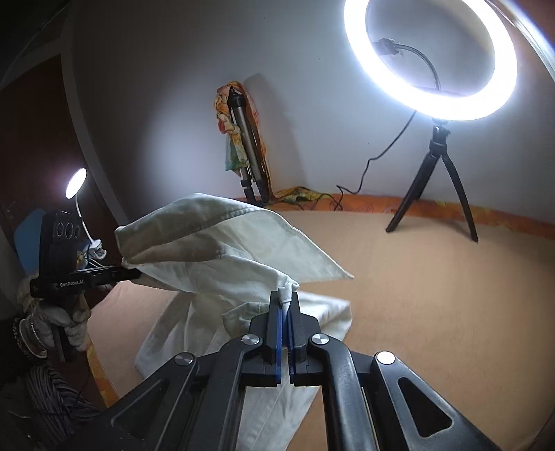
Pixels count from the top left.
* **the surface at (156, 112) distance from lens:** 58.8 cm
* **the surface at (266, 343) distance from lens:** 7.2 cm
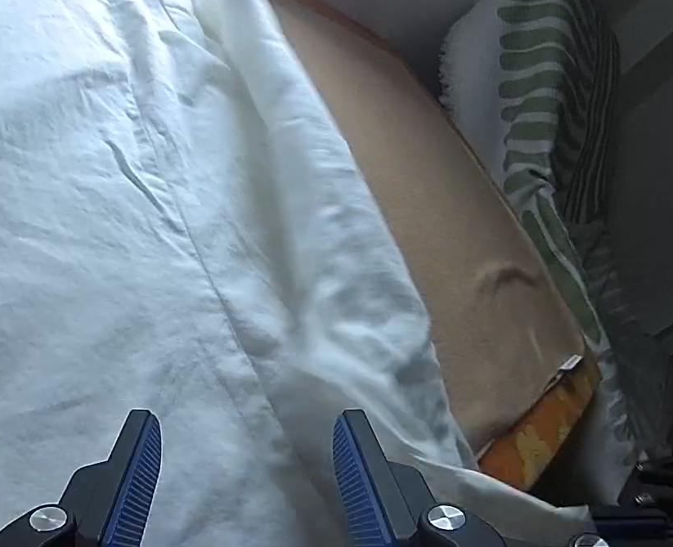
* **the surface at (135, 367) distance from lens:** 14.9 cm
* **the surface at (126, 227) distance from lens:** 17.6 cm
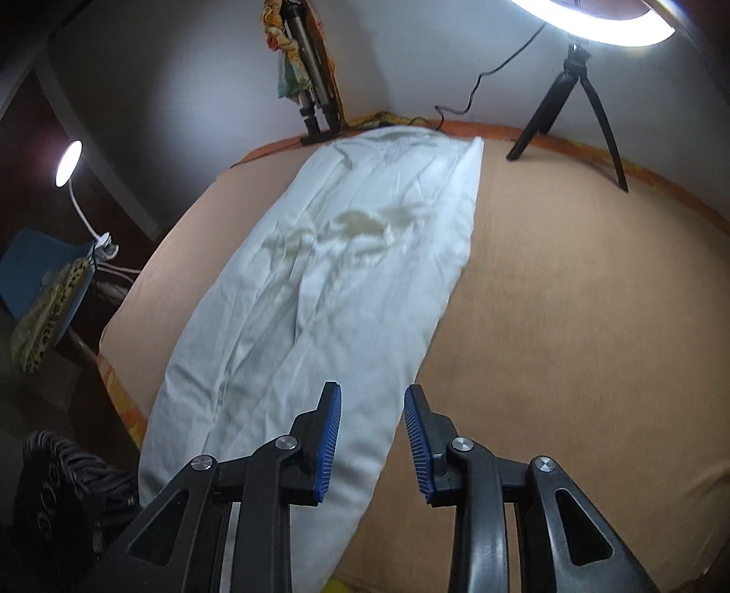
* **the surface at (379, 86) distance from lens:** 37.8 cm
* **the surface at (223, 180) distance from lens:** 51.4 cm
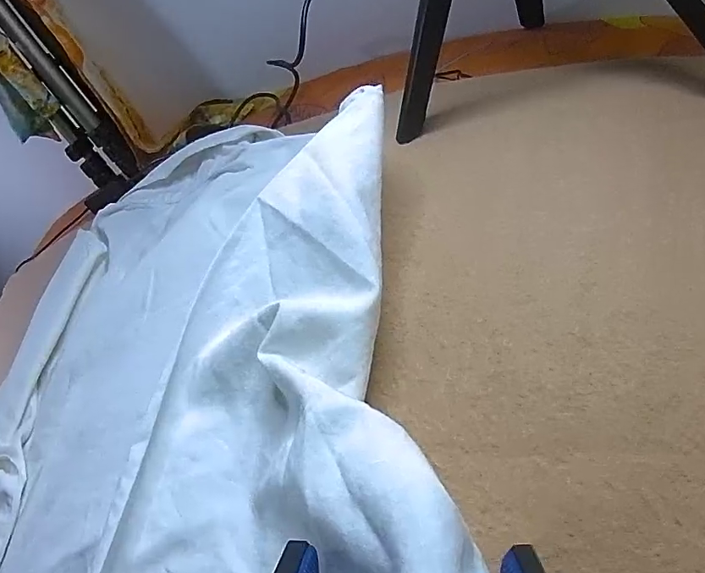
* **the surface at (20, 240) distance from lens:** 78.5 cm
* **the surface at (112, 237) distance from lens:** 35.2 cm
